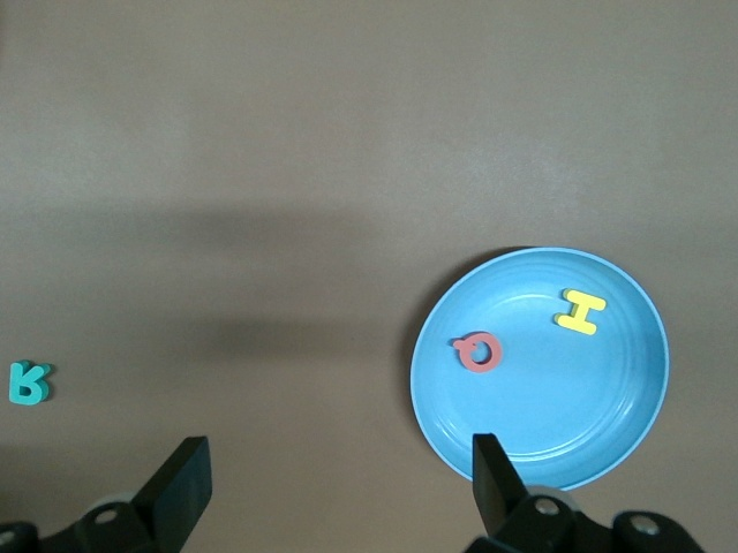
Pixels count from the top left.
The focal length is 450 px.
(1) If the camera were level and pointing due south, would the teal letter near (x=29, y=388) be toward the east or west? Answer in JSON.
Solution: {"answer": "east"}
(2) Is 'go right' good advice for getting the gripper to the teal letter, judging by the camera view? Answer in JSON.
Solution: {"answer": "no"}
